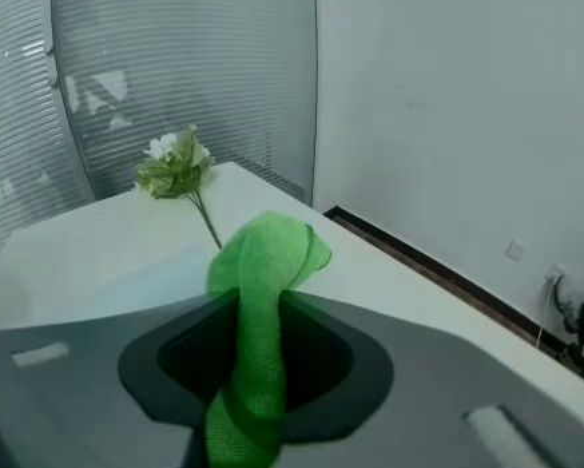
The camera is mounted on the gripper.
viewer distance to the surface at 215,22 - 43.5 cm.
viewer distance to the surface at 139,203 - 33.2 cm.
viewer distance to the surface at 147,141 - 53.5 cm.
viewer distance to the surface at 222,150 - 74.2 cm.
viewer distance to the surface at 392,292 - 21.4 cm.
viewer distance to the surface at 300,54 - 71.3 cm.
